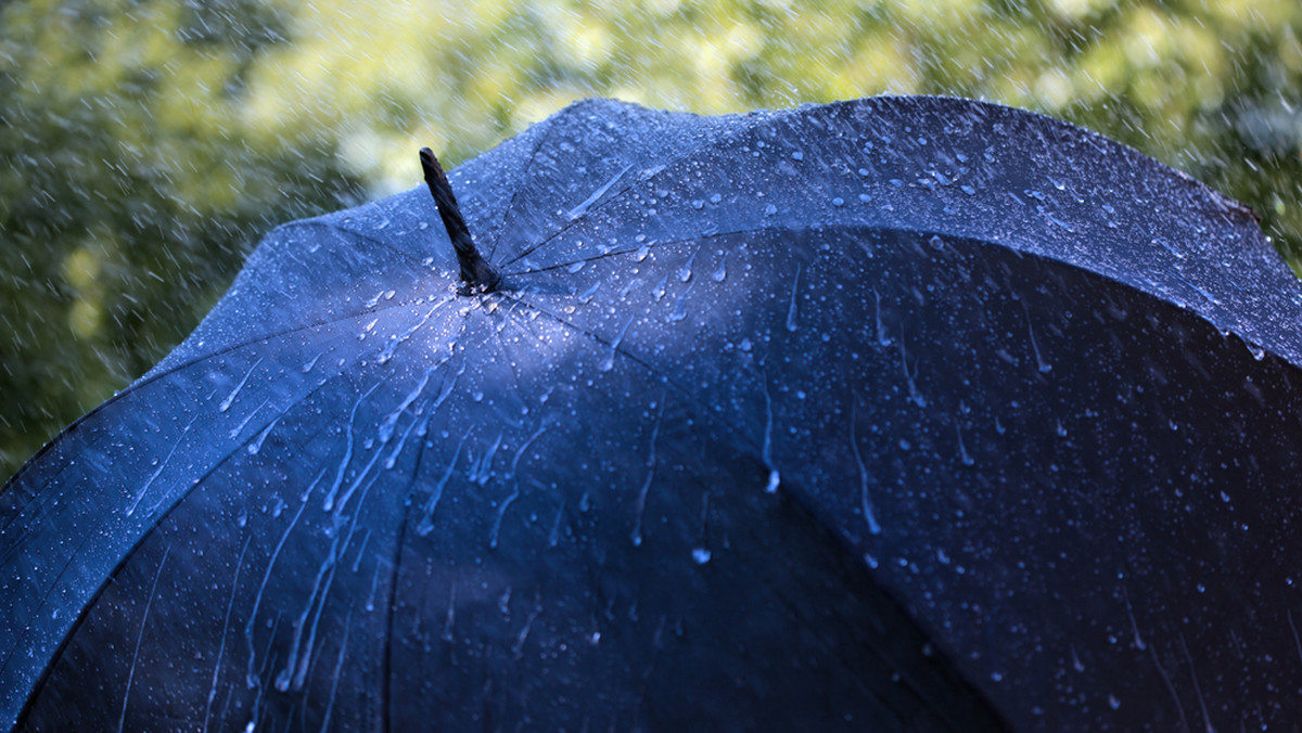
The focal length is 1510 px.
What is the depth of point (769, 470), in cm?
53.5
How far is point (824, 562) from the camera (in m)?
0.527
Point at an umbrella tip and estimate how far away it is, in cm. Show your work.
Location: (457, 229)
Edge pixels: (422, 148), (486, 292)
Size in pixels = √((486 − 422)² + (292 − 148)²) = 158 px
True size ≈ 6.2 cm
Distance = focal length × true size ÷ size in pixels = 1510 × 6.2 ÷ 158 = 59.3 cm
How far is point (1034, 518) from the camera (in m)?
0.543
